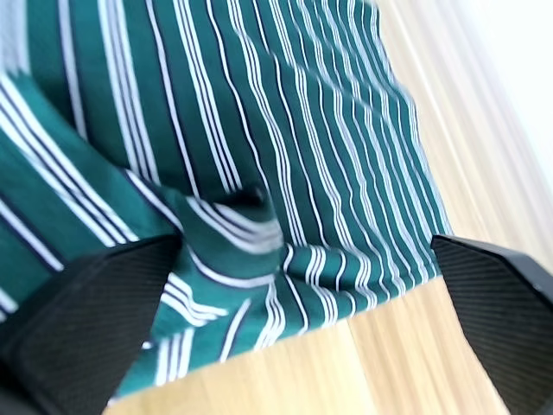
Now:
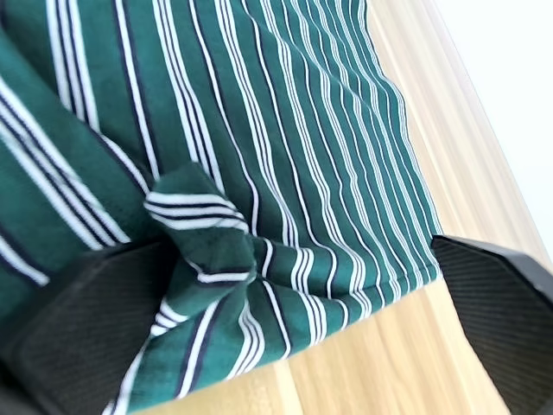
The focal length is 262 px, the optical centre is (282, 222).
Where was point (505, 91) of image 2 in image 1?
[518, 65]
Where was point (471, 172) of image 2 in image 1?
[480, 143]
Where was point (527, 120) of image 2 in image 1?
[540, 93]
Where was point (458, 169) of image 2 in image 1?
[466, 139]
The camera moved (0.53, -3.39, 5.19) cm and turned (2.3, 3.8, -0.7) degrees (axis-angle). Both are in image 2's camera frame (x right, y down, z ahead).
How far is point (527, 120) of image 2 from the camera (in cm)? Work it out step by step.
Match in image 1: (540, 93)
Lens distortion: too large to triangulate
Depth ≈ 55.2 cm
